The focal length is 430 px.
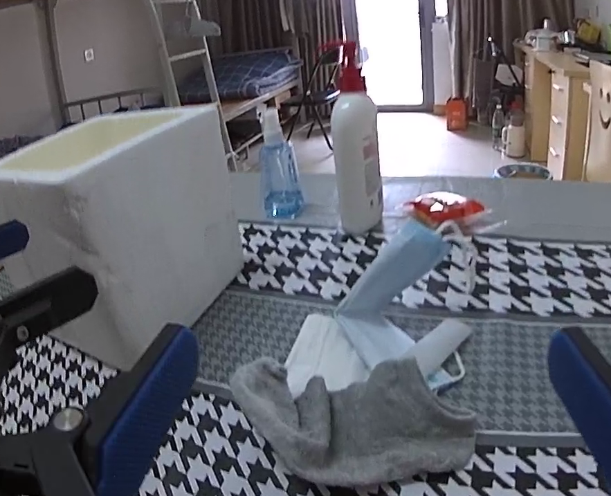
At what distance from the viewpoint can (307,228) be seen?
18.96 inches

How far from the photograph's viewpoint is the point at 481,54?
3.031 m

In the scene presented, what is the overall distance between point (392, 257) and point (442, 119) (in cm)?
362.2

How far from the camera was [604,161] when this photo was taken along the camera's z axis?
3.218 feet

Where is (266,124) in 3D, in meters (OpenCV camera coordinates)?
(-0.046, -0.139, 0.467)

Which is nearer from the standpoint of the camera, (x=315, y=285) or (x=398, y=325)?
(x=398, y=325)

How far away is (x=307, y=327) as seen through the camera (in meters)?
0.326

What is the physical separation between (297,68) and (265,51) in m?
0.381

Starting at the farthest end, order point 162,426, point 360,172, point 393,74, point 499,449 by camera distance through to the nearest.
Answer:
1. point 393,74
2. point 360,172
3. point 499,449
4. point 162,426

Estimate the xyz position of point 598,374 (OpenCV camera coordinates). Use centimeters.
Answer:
(6.4, 3.1, 7.5)

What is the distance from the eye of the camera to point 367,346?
283 mm

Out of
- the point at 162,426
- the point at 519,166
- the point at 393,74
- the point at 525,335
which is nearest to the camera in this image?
the point at 162,426

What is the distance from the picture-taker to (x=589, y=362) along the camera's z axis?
0.080 meters

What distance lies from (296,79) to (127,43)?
1.564m

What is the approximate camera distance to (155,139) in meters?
0.288

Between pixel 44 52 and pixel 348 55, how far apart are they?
272.4 cm

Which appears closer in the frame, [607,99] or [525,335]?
[525,335]

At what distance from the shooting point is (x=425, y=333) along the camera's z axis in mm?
307

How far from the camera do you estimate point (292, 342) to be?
323 millimetres

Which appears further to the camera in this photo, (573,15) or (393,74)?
(393,74)

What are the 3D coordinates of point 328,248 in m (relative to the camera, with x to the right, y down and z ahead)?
(0.023, 0.001, 0.435)

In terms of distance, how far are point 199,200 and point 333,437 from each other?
0.714 feet

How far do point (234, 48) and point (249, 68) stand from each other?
773 mm
